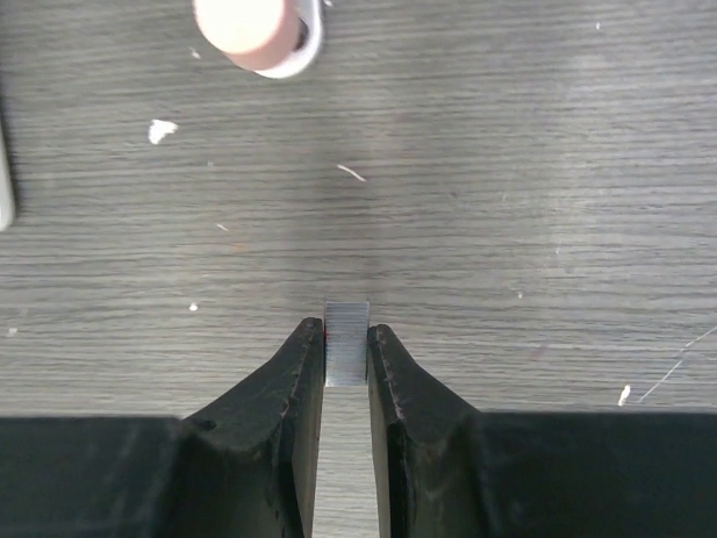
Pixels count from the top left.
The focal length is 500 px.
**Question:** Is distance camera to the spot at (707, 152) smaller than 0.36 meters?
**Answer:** Yes.

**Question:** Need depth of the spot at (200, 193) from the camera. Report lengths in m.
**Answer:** 0.172 meters.

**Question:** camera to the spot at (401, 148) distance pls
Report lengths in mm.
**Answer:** Somewhere near 161 millimeters.

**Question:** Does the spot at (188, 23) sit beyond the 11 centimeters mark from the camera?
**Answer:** Yes.

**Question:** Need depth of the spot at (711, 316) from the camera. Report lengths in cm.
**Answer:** Close to 16.6 centimeters.

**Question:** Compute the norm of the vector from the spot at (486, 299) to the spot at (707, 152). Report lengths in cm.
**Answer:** It's about 8.0 centimeters.

